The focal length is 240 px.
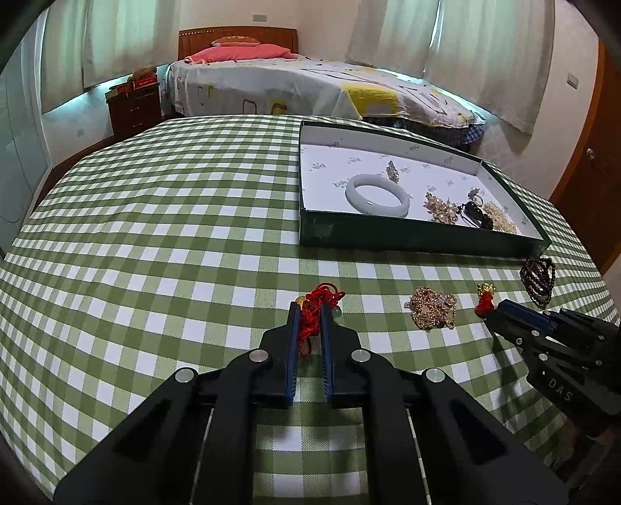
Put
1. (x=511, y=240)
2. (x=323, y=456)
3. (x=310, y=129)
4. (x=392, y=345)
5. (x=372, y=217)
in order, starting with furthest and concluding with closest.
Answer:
(x=310, y=129)
(x=511, y=240)
(x=372, y=217)
(x=392, y=345)
(x=323, y=456)

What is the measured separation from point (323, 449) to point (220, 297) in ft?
0.364

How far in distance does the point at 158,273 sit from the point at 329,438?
15.6cm

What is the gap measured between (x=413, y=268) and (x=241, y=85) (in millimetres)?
870

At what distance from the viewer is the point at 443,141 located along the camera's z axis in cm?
93.8

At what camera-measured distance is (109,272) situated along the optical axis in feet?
0.466

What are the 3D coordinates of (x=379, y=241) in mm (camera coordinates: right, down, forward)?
(54, -8, 183)

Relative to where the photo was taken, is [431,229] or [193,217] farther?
[193,217]

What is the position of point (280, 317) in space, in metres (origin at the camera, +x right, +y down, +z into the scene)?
(-0.018, 0.041, 0.142)

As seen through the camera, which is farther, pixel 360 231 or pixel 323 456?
pixel 360 231

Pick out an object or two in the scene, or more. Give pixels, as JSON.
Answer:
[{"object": "red knotted cord", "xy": [316, 310]}]

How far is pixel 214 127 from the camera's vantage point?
1.131 ft

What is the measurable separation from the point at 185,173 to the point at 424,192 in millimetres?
290

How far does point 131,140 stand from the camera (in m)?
0.323

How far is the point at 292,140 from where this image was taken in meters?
0.327

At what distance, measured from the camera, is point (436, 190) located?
278 millimetres

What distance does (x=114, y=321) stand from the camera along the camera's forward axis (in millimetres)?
118

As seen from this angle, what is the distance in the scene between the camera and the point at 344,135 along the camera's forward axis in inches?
12.25
